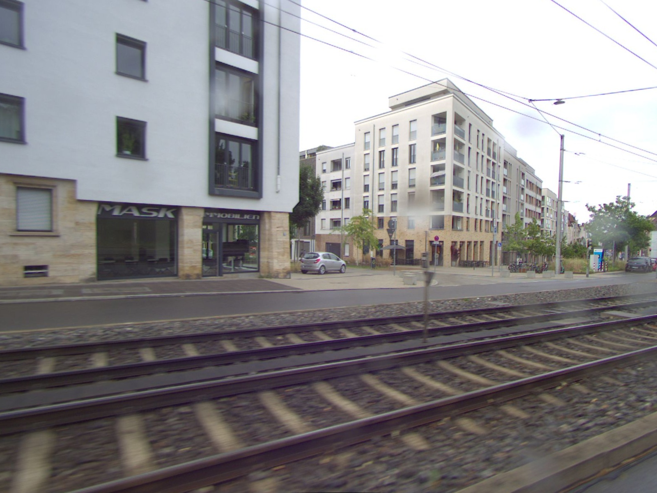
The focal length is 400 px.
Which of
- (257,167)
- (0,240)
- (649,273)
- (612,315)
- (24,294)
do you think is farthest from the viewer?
(649,273)

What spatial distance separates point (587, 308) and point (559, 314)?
1.60 meters

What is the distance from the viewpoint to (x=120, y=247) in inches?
931

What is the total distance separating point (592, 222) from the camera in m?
44.6

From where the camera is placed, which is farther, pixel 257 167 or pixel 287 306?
pixel 257 167

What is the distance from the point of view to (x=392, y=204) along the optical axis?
53.2 meters

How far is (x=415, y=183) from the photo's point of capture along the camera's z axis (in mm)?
49765

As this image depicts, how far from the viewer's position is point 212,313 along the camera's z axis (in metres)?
9.24

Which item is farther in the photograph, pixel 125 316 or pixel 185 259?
pixel 185 259

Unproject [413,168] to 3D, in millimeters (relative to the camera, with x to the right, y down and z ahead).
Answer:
(10591, -9339, 50004)

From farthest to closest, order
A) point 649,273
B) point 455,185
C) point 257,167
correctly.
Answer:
point 455,185 → point 649,273 → point 257,167

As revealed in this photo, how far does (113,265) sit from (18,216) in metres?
4.20

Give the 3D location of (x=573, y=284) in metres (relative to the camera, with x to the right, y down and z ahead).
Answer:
(11.01, 1.64, 17.77)

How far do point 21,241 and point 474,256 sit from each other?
4714cm

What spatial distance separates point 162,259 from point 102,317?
1101cm

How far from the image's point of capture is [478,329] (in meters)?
7.75

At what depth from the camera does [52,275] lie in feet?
49.4

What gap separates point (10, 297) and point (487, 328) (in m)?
12.4

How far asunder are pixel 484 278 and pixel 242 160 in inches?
601

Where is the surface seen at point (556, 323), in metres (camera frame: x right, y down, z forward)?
(4.83, 1.58, 8.40)

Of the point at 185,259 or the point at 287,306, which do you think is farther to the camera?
the point at 185,259

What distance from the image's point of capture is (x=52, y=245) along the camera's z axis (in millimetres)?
15035

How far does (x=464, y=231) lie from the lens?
5138cm
